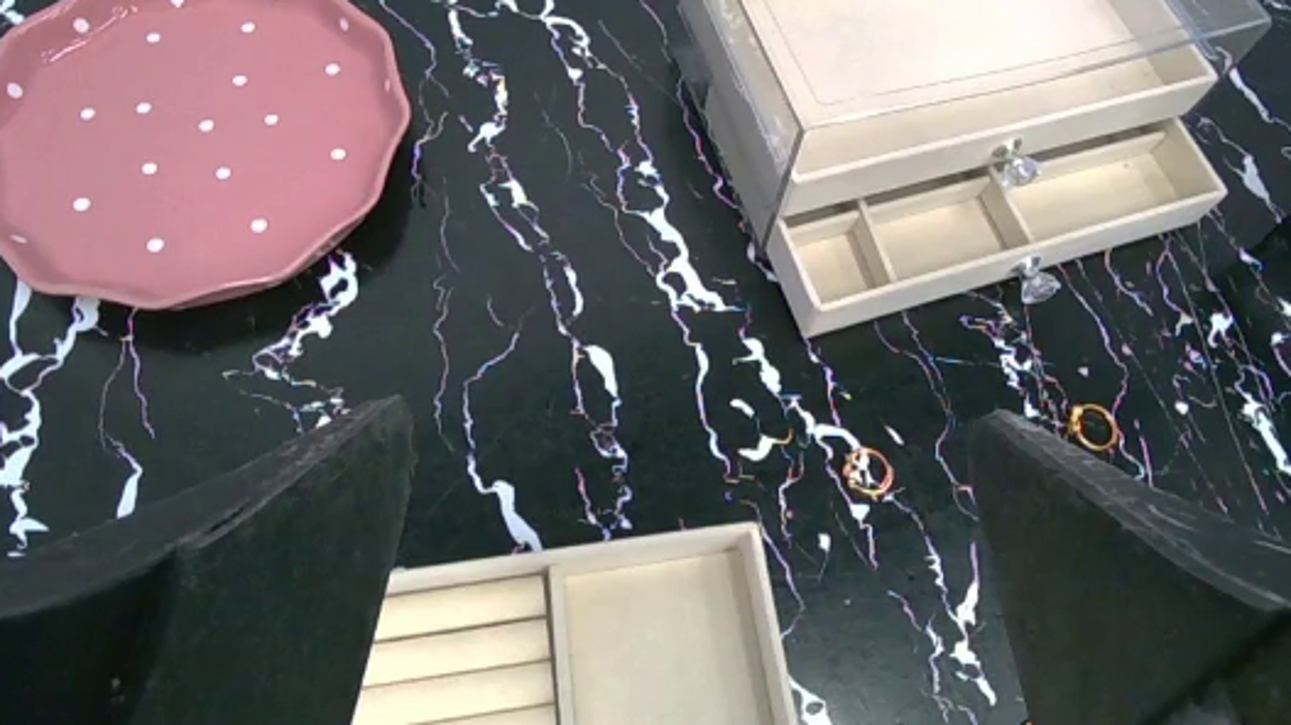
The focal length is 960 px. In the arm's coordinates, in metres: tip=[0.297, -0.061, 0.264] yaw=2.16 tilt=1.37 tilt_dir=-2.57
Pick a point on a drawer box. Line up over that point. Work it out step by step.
Drawer box: pixel (885, 253)
Spot straight below the gripper: (633, 669)
Offset right in the image ≈ 0.107 m
Offset up in the image ≈ 0.181 m
Image right, in the arm's axes = (cos(yaw), sin(yaw)) = (cos(2.16), sin(2.16)) = (-0.556, 0.831)
Image up, in the arm's axes = (-sin(yaw), cos(yaw)) = (-0.831, -0.556)
Move = offset right × image right + offset up × image up = 0.107 × (-0.556, 0.831) + 0.181 × (-0.831, -0.556) = (-0.210, -0.012) m
Target = tip + move = (0.297, -0.061) + (-0.210, -0.012) = (0.087, -0.073) m
Length of the move = √((-0.210)² + (-0.012)²) = 0.210 m
Already lined up (within 0.02 m)? 0.210 ≥ 0.02, so no
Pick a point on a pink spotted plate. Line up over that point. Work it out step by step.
Pink spotted plate: pixel (189, 128)
Spot straight below the gripper: (633, 669)
Offset right in the image ≈ -0.221 m
Offset up in the image ≈ 0.233 m
Image right, in the arm's axes = (cos(yaw), sin(yaw)) = (cos(2.16), sin(2.16)) = (-0.556, 0.831)
Image up, in the arm's axes = (-sin(yaw), cos(yaw)) = (-0.831, -0.556)
Move = offset right × image right + offset up × image up = -0.221 × (-0.556, 0.831) + 0.233 × (-0.831, -0.556) = (-0.071, -0.313) m
Target = tip + move = (0.297, -0.061) + (-0.071, -0.313) = (0.226, -0.374) m
Length of the move = √((-0.071)² + (-0.313)²) = 0.321 m
Already lined up (within 0.02 m)? 0.321 ≥ 0.02, so no
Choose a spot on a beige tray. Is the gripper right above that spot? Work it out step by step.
Beige tray: pixel (574, 718)
Spot straight below the gripper: (633, 669)
Offset right in the image ≈ -0.021 m
Offset up in the image ≈ -0.019 m
Image right, in the arm's axes = (cos(yaw), sin(yaw)) = (cos(2.16), sin(2.16)) = (-0.556, 0.831)
Image up, in the arm's axes = (-sin(yaw), cos(yaw)) = (-0.831, -0.556)
Move = offset right × image right + offset up × image up = -0.021 × (-0.556, 0.831) + (-0.019) × (-0.831, -0.556) = (0.027, -0.007) m
Target = tip + move = (0.297, -0.061) + (0.027, -0.007) = (0.324, -0.068) m
Length of the move = √(0.027² + (-0.007)²) = 0.028 m
Lined up (within 0.02 m)? 0.028 ≥ 0.02, so no
